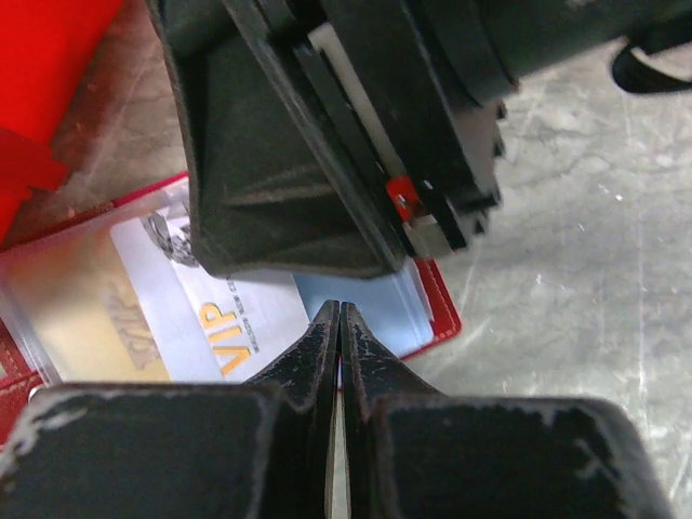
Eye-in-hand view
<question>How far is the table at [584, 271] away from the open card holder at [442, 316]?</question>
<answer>7.8 centimeters</answer>
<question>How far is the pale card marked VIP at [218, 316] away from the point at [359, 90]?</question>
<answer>10.6 centimeters</answer>
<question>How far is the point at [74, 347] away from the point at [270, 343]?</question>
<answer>6.5 centimeters</answer>
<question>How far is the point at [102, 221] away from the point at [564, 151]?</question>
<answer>19.3 centimeters</answer>
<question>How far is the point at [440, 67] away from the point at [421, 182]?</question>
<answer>1.8 centimeters</answer>
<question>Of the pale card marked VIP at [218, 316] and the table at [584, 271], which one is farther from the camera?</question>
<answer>the table</answer>
